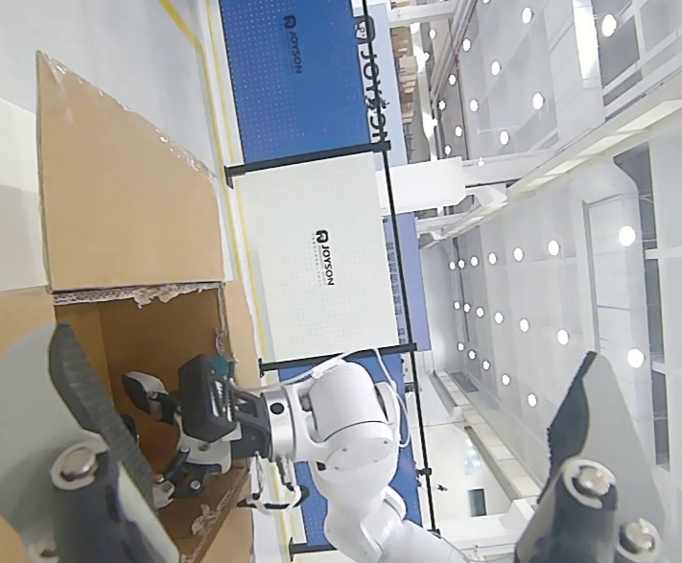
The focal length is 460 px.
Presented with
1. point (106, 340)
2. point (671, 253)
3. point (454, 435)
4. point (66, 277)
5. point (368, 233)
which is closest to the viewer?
point (66, 277)

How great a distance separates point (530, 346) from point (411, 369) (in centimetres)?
432.5

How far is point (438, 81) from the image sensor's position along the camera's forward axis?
739.7 centimetres

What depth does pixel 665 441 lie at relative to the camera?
4831mm

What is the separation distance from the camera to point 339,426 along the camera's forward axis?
17.44 inches

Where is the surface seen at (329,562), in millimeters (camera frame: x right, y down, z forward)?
(-94, 2225, 3400)

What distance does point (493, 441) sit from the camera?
21.997 feet

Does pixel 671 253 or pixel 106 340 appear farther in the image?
pixel 671 253

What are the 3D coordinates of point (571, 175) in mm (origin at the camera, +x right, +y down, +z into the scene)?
(2891, -1337, 5857)

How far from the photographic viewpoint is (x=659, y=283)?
488.9 centimetres

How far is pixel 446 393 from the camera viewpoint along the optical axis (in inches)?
283.91

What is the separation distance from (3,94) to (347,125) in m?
2.15

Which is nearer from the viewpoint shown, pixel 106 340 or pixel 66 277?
pixel 66 277

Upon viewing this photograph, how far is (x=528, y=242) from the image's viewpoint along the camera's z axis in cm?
679.5

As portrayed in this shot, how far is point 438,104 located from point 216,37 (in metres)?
4.93

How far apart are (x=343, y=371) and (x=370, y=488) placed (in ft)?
0.43

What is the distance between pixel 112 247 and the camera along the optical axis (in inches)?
11.19

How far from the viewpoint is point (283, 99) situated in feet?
10.50

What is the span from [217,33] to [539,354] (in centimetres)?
576.7

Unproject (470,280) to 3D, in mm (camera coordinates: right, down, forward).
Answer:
(2108, -13, 7515)

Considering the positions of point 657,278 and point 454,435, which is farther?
point 454,435

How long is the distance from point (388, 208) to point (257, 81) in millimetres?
1218

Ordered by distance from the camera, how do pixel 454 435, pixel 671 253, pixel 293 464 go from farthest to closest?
pixel 454 435 > pixel 671 253 > pixel 293 464
